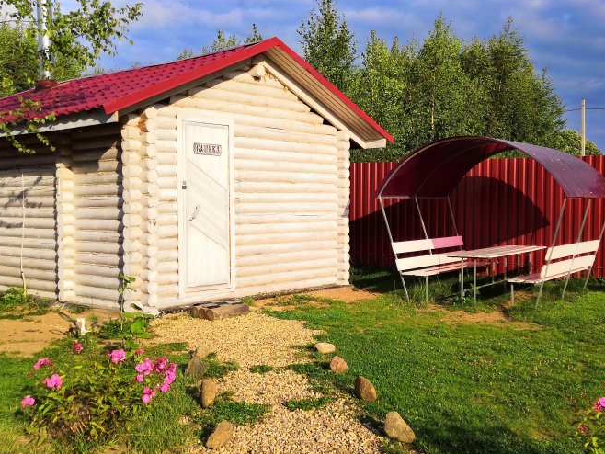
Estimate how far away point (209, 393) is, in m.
5.457
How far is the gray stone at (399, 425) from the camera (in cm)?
478.1
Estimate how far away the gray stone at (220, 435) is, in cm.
468.0
